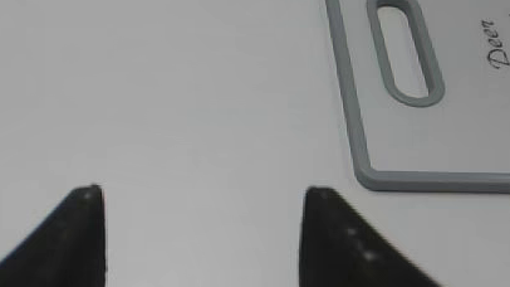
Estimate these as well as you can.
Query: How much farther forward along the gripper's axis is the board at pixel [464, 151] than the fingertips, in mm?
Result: 245 millimeters.
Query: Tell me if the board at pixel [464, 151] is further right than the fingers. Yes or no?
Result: Yes.
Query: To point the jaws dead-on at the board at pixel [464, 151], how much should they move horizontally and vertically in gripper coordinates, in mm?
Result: Right: 167 millimeters, down: 112 millimeters.
